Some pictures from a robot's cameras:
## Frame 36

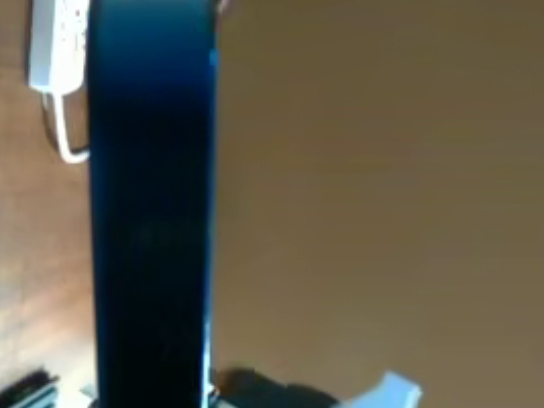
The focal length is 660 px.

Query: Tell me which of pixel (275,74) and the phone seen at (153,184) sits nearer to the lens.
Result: the phone seen at (153,184)
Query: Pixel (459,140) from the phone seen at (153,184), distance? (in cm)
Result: about 90.5cm
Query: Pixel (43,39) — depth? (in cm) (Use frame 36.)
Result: about 55.1cm
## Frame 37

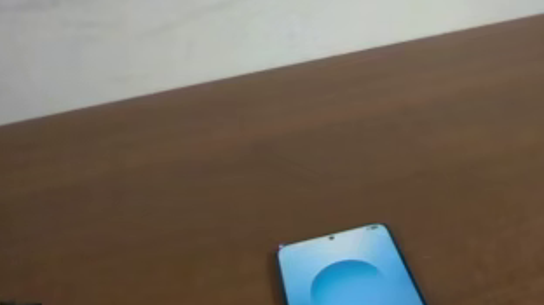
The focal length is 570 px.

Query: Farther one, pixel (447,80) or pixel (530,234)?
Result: pixel (447,80)
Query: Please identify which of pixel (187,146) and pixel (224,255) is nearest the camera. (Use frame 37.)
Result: pixel (224,255)
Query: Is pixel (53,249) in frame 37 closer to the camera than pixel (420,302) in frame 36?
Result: yes
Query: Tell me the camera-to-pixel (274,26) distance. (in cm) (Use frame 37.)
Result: about 61.2cm
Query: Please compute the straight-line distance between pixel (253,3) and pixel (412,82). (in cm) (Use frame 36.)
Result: about 25.3cm
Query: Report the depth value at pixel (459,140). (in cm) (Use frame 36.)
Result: about 92.2cm
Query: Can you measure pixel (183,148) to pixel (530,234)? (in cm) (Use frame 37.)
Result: about 29.7cm
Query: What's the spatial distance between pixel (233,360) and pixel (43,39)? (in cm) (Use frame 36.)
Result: about 62.4cm
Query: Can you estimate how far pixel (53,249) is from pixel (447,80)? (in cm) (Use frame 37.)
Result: about 37.9cm
